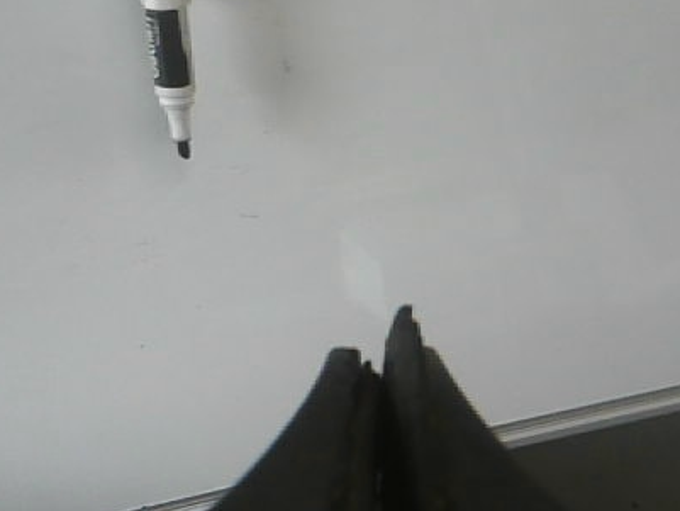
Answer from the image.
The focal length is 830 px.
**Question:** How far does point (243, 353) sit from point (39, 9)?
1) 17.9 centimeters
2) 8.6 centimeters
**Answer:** 1) 17.9 centimeters

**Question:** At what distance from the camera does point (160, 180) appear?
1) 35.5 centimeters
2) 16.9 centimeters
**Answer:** 1) 35.5 centimeters

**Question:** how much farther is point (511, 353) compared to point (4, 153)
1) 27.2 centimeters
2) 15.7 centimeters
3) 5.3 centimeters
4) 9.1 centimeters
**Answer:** 4) 9.1 centimeters

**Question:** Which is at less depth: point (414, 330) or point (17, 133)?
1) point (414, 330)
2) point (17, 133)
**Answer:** 1) point (414, 330)

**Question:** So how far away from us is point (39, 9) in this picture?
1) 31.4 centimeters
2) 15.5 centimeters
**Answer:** 1) 31.4 centimeters

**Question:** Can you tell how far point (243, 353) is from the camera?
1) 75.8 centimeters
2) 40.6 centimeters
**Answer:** 2) 40.6 centimeters

